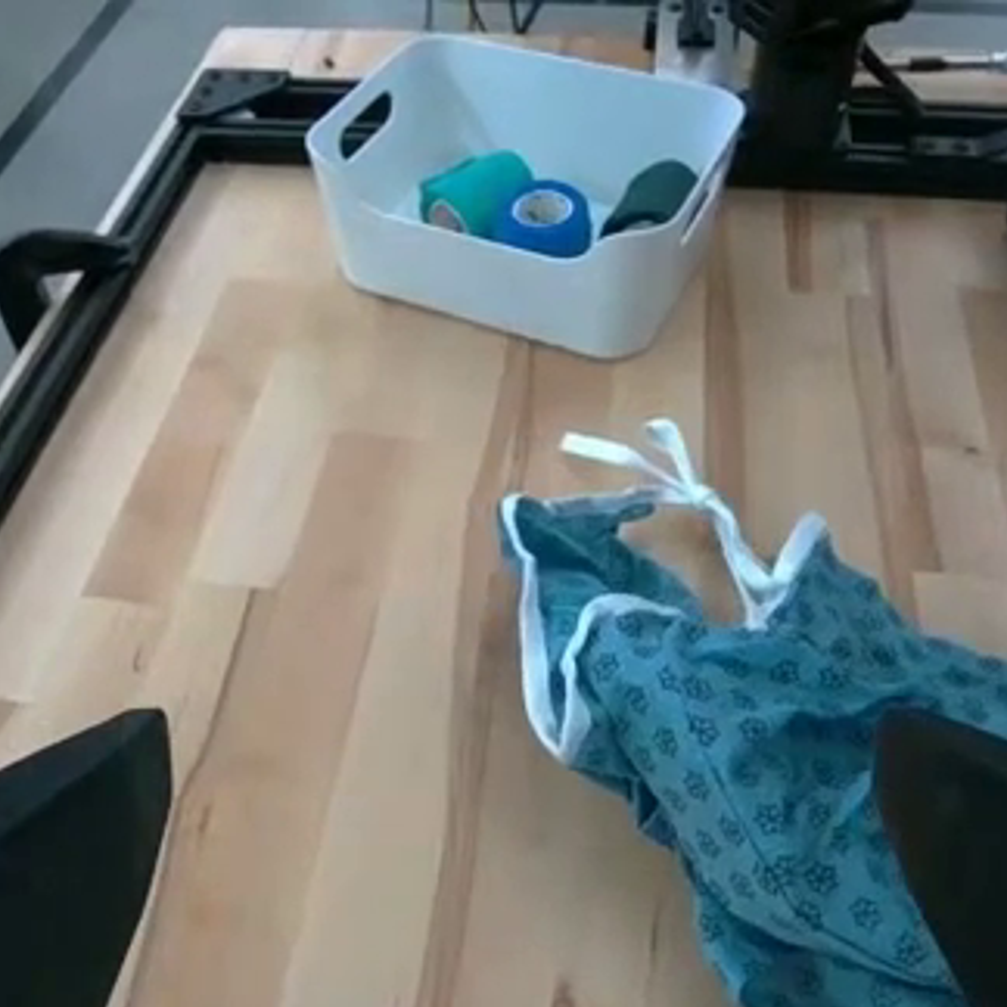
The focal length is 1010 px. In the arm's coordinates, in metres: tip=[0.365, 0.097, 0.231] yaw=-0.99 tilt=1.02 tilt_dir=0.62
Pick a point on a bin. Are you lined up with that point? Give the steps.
Bin: pixel (520, 281)
Spot straight below the gripper: below the image
Error right in the image ≈ 0.015 m
Error up in the image ≈ 0.357 m
Image right, in the arm's axes = (cos(yaw), sin(yaw)) = (cos(-0.99), sin(-0.99)) = (0.549, -0.836)
Image up, in the arm's axes = (-sin(yaw), cos(yaw)) = (0.836, 0.549)
Move = error right × image right + error up × image up = 0.015 × (0.549, -0.836) + 0.357 × (0.836, 0.549) = (0.307, 0.183) m
Target = tip + move = (0.365, 0.097) + (0.307, 0.183) = (0.672, 0.280) m
Distance to move = √(0.307² + 0.183²) = 0.357 m
Lined up (within 0.02 m)? 0.357 ≥ 0.02, so no
